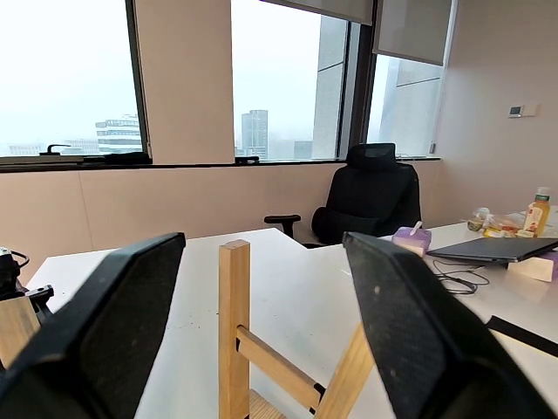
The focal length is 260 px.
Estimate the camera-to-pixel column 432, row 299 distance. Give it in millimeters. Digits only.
61
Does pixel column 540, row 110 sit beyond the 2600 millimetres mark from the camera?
no
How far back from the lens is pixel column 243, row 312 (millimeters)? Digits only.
293
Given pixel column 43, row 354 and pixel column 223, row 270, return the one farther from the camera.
pixel column 223, row 270
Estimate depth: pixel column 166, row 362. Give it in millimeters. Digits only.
429
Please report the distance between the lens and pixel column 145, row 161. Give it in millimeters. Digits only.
1436
